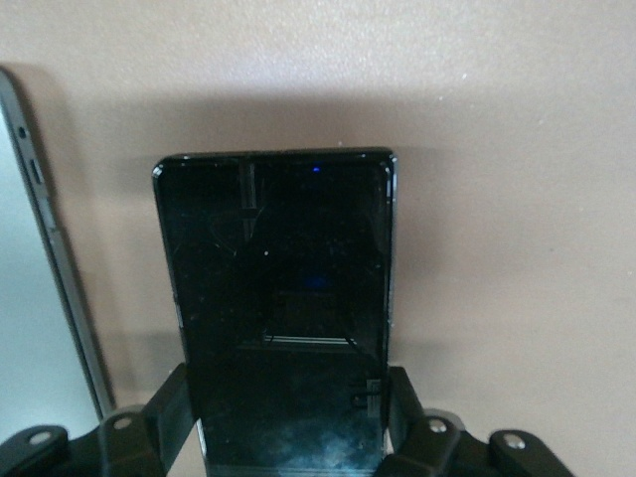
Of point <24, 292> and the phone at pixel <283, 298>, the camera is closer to the phone at pixel <283, 298>.
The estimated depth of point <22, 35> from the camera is 115 millimeters.
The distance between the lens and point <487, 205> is 129 millimeters.
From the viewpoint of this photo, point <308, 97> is 119 millimeters away.
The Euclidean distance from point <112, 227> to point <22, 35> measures 63 millimeters.
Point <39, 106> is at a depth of 123 millimeters.
